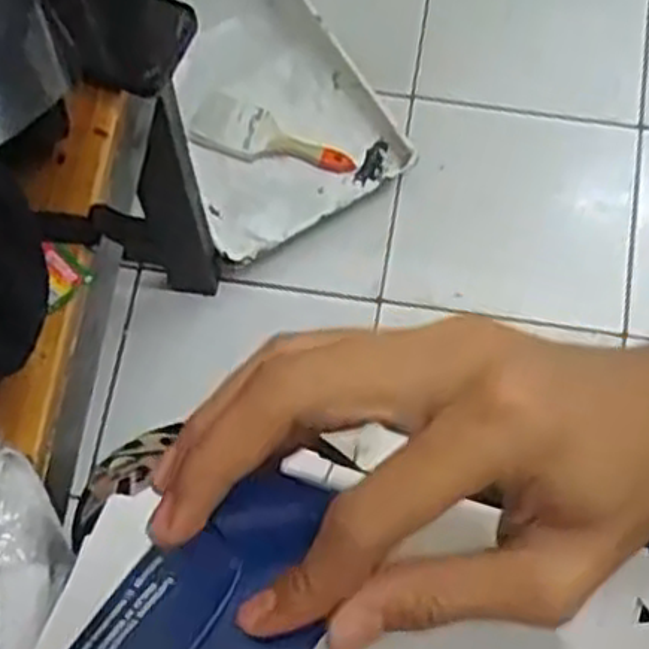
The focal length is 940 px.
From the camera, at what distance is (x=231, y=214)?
4.073 ft

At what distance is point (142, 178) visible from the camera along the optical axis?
1106 millimetres

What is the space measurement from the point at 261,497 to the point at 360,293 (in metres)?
0.962

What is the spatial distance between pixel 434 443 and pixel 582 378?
4.8 centimetres

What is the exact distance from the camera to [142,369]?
1.218m

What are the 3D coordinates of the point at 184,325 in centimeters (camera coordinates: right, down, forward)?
(-17.9, 0.7, 121.8)

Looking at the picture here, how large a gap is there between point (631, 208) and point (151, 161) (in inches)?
26.79

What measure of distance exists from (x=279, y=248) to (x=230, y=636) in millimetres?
988

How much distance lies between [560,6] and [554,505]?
1.367m

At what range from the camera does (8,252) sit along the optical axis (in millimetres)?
522

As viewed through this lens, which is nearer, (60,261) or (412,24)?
(60,261)

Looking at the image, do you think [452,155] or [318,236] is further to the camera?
[452,155]

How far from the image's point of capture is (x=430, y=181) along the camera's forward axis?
135.7 centimetres

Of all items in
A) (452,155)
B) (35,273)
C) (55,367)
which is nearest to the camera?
(35,273)

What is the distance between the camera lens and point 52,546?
1.949 feet

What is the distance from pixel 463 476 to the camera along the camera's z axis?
0.730ft

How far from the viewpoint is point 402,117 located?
1.294 metres

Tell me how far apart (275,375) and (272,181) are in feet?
3.488

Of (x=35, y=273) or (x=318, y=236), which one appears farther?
(x=318, y=236)

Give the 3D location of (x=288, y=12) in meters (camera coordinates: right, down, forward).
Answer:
(-0.048, -0.413, 1.370)

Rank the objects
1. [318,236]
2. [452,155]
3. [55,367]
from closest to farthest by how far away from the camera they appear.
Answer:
1. [55,367]
2. [318,236]
3. [452,155]

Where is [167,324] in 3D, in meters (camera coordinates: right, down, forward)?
(-0.199, 0.005, 1.211)

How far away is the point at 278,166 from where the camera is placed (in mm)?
1280
